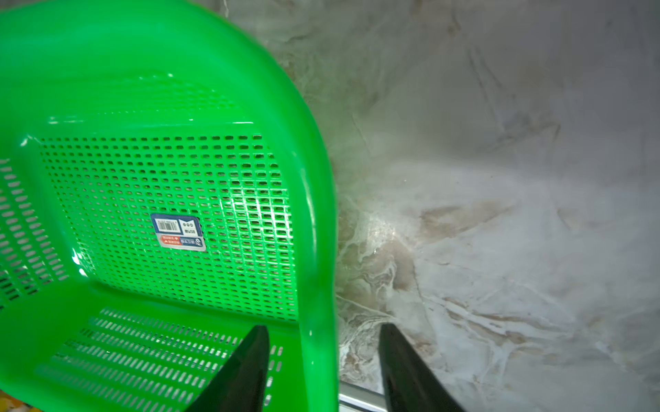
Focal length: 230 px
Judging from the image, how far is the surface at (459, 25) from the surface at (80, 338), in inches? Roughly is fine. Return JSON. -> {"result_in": 16}
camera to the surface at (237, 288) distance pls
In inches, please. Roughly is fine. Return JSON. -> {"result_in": 9}
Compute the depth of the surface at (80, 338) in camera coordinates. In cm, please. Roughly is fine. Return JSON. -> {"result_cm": 23}
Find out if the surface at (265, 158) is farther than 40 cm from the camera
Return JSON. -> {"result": false}
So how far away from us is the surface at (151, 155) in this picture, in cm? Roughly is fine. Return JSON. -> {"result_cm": 19}
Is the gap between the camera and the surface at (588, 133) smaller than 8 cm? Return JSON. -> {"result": false}
